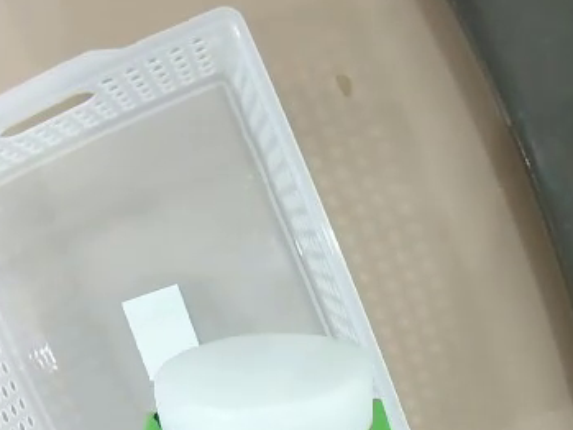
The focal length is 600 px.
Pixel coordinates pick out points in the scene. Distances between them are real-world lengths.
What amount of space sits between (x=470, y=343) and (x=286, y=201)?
0.144 m

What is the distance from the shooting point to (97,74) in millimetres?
260

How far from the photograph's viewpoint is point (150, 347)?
0.330 meters

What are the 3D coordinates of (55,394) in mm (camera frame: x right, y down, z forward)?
(-137, 105, 324)

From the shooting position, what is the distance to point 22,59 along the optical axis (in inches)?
12.83

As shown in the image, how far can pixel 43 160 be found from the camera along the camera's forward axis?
12.74 inches

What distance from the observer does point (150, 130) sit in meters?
0.330

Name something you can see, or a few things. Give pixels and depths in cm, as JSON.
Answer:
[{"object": "flask", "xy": [258, 402], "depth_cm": 12.1}, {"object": "basket", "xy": [46, 191], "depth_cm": 32.4}]

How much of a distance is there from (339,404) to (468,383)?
257 millimetres

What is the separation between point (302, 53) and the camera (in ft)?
1.113

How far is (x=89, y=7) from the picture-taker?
1.079 feet

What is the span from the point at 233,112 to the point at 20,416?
21.2 cm

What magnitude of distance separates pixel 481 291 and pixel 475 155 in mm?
82

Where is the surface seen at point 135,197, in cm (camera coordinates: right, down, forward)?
(-8.5, -1.1, 32.9)

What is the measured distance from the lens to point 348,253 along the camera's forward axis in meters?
0.343
